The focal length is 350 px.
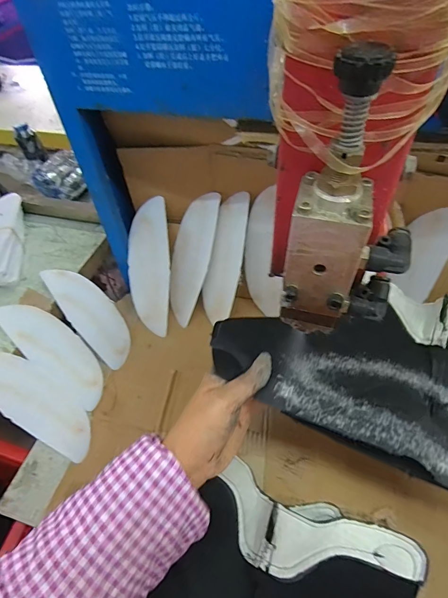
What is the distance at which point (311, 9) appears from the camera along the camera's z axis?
0.403ft

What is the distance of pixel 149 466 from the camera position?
0.921 feet

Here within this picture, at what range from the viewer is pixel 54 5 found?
12.97 inches

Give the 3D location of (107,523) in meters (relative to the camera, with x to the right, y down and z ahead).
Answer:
(-0.088, 0.169, 0.263)

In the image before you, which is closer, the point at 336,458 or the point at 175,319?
the point at 336,458

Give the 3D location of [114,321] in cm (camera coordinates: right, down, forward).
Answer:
(-18.6, 3.9, 59.2)

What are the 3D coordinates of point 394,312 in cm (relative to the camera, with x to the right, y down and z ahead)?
(18.3, 1.4, 37.3)

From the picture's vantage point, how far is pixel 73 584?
0.250 m

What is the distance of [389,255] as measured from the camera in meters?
0.176

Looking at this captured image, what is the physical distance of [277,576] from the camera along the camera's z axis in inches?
12.47

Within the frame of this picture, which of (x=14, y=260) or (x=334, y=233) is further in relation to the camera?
(x=14, y=260)

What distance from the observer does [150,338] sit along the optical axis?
0.576m

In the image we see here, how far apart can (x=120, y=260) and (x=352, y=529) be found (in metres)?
0.476

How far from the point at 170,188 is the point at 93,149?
0.395 ft

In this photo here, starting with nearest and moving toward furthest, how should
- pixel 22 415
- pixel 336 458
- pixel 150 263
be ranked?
1. pixel 336 458
2. pixel 22 415
3. pixel 150 263

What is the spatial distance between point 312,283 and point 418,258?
36.6cm

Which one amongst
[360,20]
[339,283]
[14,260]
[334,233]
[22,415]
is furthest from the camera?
[14,260]

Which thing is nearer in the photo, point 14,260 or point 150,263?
point 150,263

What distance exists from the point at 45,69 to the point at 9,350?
377mm

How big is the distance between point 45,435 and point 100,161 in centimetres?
37.9

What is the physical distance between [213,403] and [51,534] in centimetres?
15.8

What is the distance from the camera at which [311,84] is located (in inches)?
5.68

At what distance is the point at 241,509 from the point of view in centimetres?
36.6
